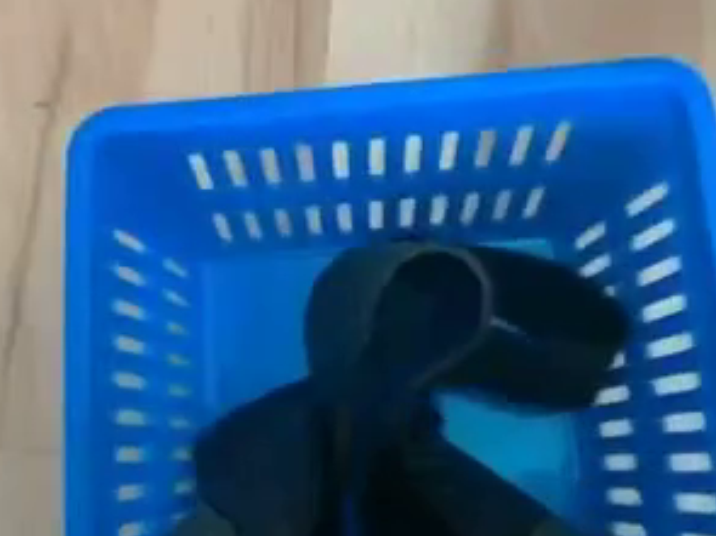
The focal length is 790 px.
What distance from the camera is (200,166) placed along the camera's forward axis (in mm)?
156

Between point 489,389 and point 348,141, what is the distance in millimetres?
57

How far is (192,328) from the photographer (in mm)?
178

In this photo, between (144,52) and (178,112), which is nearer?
(178,112)

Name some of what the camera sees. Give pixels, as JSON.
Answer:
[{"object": "black rubber band", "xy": [457, 321]}]

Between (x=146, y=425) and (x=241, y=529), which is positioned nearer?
(x=241, y=529)

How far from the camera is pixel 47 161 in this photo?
0.648 ft

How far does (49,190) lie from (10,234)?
0.049 ft

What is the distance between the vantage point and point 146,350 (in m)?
0.154

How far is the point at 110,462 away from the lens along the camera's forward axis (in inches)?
5.25

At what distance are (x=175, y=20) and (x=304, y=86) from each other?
0.040 meters

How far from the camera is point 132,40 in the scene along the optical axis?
205 mm

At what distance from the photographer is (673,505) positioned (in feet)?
0.476

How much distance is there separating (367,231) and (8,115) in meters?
0.102

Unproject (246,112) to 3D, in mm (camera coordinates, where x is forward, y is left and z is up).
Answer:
(144, 21, 29)

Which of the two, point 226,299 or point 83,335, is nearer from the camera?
point 83,335

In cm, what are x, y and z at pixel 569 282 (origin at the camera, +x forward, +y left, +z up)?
(15.7, -4.0, -0.3)

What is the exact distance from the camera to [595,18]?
0.678 feet
